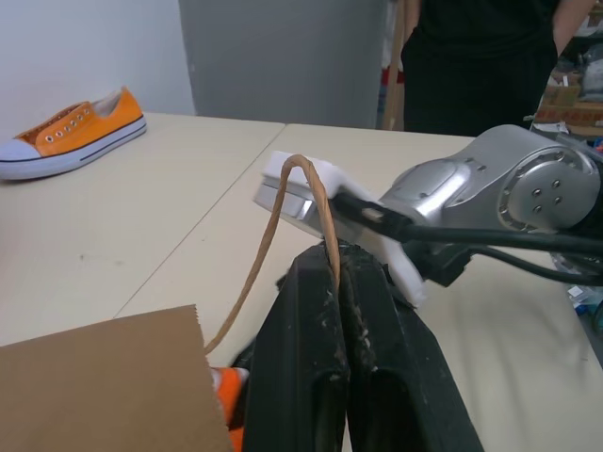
nearer the camera, pixel 172,249 or pixel 360,197: pixel 360,197
pixel 358,287 observed depth: 3 inches
depth of pixel 560,300: 14 inches
Euclidean pixel 569,182–pixel 560,300: 8 inches
